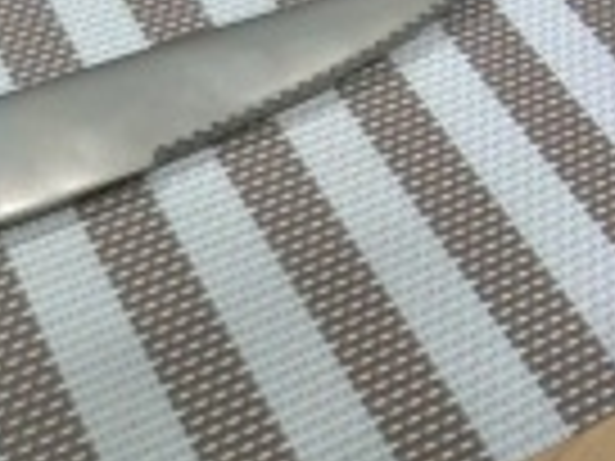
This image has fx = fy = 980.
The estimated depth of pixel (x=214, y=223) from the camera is 5.5 inches.
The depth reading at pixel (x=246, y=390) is 5.0 inches.
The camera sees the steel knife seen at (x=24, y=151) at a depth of 5.4 inches.
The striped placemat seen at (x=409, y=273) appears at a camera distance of 5.5 inches.
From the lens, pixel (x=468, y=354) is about 5.3 inches away.
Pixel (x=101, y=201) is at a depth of 5.5 inches.
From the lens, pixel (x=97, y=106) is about 5.6 inches away.
